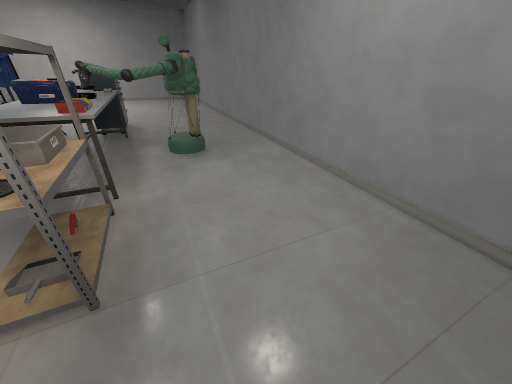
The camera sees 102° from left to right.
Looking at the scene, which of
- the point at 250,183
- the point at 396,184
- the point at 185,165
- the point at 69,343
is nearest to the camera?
the point at 69,343

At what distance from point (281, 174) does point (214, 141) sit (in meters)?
1.651

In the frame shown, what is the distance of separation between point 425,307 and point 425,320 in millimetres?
82

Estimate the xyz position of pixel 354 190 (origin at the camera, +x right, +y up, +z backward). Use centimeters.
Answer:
(103.5, 1.6, -219.1)

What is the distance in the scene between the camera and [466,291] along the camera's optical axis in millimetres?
1182

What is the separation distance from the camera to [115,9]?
6802mm

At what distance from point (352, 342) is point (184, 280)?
0.901 m

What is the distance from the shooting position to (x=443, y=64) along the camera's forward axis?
4.694ft

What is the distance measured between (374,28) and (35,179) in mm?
2544

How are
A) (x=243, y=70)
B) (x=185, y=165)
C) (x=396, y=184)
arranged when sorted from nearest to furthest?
(x=396, y=184)
(x=185, y=165)
(x=243, y=70)

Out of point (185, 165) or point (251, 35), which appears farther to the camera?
point (251, 35)

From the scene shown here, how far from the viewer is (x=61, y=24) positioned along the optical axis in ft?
21.162

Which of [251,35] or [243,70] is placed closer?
[251,35]

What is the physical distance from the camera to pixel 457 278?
49.51 inches

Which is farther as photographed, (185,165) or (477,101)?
(185,165)

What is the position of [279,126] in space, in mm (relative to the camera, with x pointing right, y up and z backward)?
(385, 1072, -3412)

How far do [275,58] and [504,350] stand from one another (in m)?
3.603

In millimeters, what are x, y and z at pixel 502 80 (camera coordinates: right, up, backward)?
(1431, 647, -1211)

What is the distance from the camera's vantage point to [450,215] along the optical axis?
156.3 centimetres

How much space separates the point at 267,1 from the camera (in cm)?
305.0

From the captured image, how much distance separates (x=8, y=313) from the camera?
916 mm

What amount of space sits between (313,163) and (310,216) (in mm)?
1247

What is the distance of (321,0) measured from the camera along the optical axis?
87.13 inches
